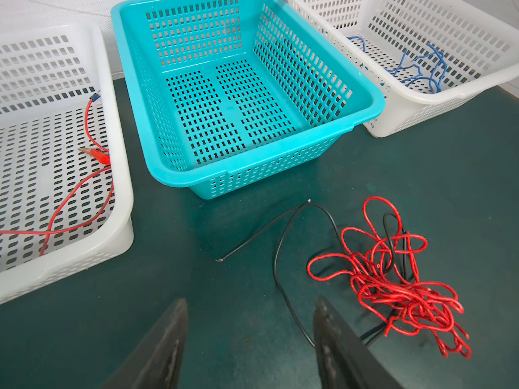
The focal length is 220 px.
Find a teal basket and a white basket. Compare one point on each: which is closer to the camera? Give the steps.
Teal basket: at (247, 95), depth ≈ 39.7 cm
White basket: at (491, 53), depth ≈ 34.5 cm
Depths: 34.5 < 39.7
Closer: white basket
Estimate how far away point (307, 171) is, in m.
0.321
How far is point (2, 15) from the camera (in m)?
0.310
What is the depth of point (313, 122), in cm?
34.0
